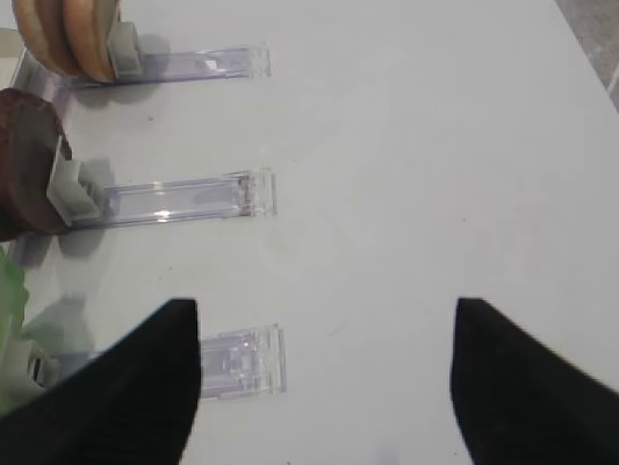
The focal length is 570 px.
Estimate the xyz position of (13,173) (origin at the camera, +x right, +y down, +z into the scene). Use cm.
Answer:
(-16.5, -3.3, 32.4)

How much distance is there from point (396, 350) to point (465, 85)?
0.242 meters

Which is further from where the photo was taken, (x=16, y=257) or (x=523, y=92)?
(x=523, y=92)

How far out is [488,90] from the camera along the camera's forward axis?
17.98 inches

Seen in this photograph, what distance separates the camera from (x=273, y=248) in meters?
0.379

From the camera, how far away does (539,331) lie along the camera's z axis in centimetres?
33.3

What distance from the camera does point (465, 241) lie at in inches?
14.68

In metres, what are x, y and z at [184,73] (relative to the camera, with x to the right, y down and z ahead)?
(-0.107, -0.136, 0.486)

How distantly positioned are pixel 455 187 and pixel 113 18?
297 millimetres

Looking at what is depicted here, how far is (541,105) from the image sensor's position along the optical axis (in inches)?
17.44

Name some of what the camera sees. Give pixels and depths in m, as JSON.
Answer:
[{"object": "patties", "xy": [16, 179], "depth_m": 0.326}]

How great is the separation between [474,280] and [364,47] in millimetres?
246

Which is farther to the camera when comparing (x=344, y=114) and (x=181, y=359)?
(x=344, y=114)

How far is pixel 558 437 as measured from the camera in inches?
2.86

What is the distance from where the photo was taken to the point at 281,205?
0.399 m

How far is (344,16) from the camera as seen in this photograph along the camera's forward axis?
525 millimetres

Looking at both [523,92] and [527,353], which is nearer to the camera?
[527,353]

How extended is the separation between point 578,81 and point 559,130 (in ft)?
0.208
